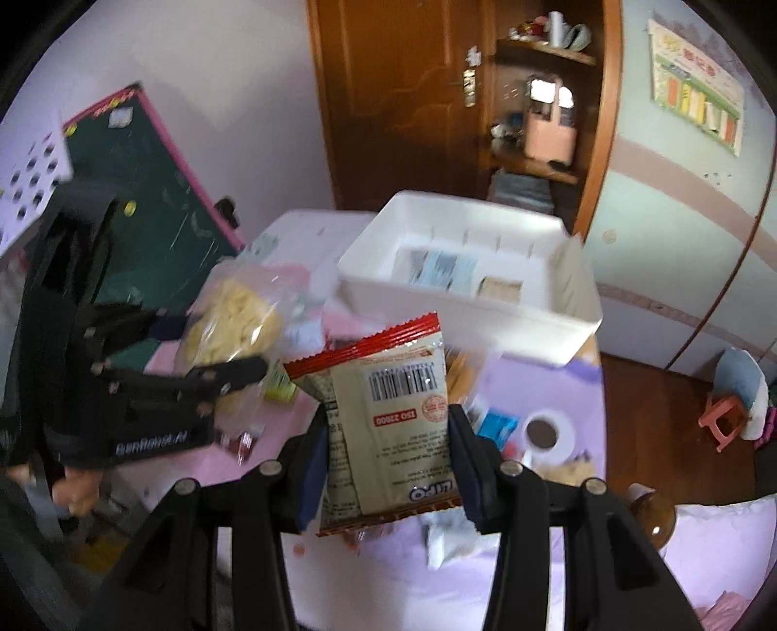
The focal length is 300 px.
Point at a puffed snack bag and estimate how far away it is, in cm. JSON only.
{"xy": [233, 325], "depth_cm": 16.4}
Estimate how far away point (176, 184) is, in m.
0.556
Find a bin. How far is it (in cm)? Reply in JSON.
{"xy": [466, 311], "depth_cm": 31.5}
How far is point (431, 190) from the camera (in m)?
1.492
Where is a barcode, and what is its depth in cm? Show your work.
Pixel: (402, 382)
Opposite edges: (370, 387), (434, 374)
Size in pixels = √((434 - 370)² + (387 - 374)²) = 65 px
Actual size ≈ 2.4 cm
Depth = focal length × actual size / size in pixels = 300 × 2.4 / 65 = 11.1 cm
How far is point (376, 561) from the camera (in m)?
0.212
